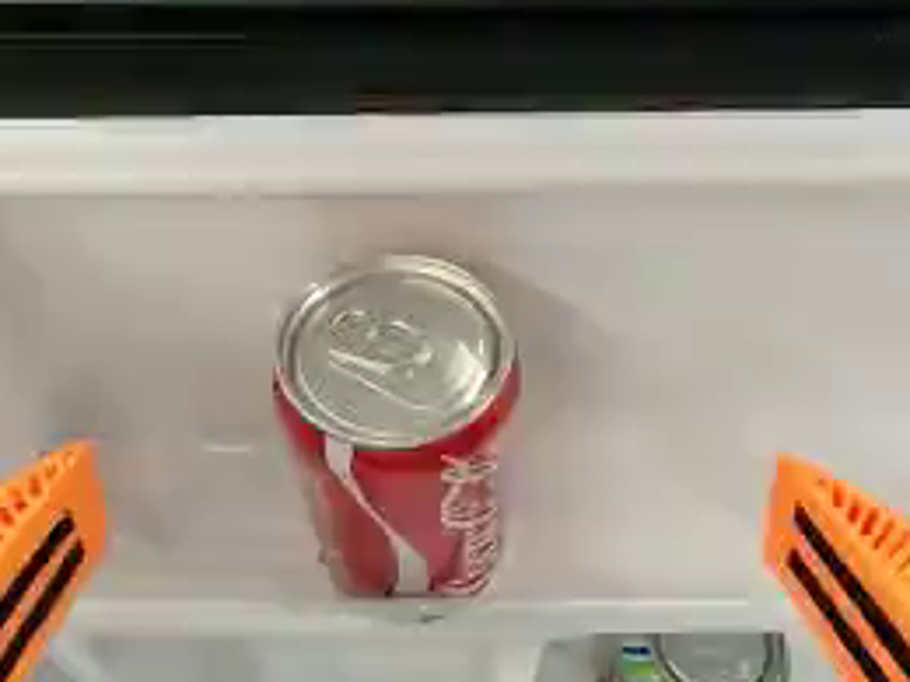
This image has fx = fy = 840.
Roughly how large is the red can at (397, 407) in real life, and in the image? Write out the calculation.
Real span ≈ 8.9 cm
Opposite edges: (397, 257), (397, 592)
Span in the image = 592 − 257 = 335 px
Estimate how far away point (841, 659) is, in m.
0.152
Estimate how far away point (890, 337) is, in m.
0.239
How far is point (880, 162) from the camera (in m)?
0.182
